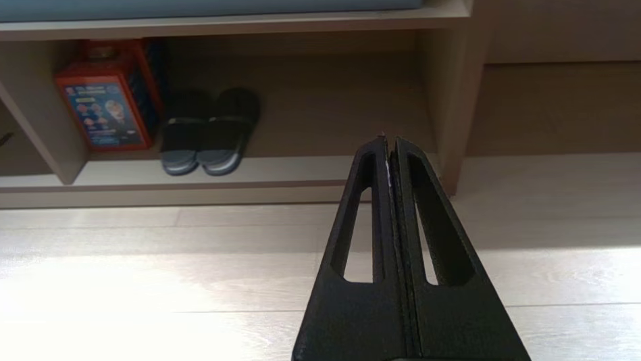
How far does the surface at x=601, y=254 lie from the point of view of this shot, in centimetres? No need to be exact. About 83 centimeters
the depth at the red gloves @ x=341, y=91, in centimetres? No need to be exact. No red gloves in view
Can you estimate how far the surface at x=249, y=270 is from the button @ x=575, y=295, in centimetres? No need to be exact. Can't see any button
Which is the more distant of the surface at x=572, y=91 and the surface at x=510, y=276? The surface at x=572, y=91
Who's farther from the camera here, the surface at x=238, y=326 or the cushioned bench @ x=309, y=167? The cushioned bench @ x=309, y=167
